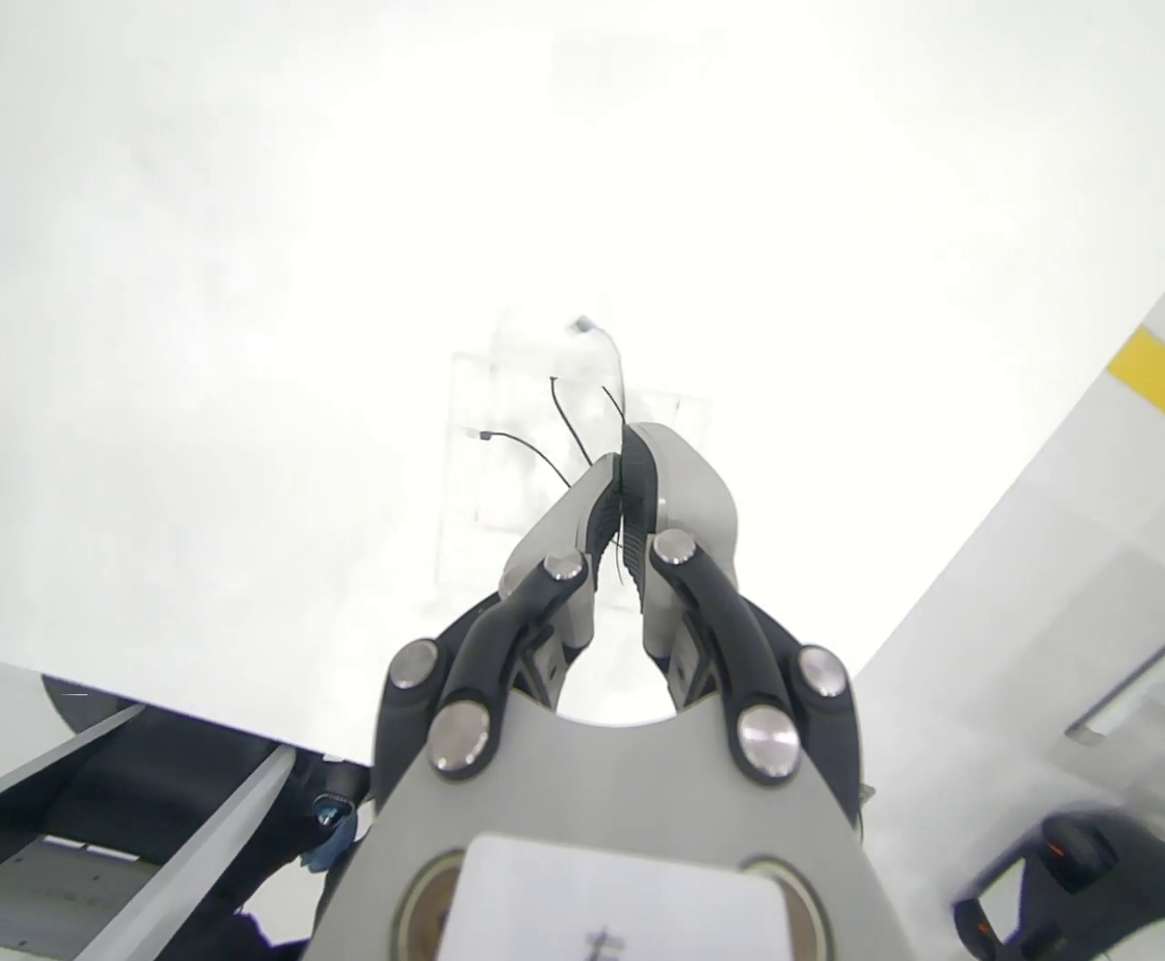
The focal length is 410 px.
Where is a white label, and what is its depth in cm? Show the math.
Location: (619, 896)
Endpoints: (453, 898), (785, 898)
Size in pixels = 785 - 453 = 332 px
Real size ≈ 3.5 cm
Distance = focal length · real size / size in pixels = 410 · 3.5 / 332 = 4.3 cm
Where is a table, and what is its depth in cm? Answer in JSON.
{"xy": [273, 271], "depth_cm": 16.3}
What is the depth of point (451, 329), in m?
0.173
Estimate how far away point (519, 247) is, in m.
0.165
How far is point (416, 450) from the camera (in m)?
0.188
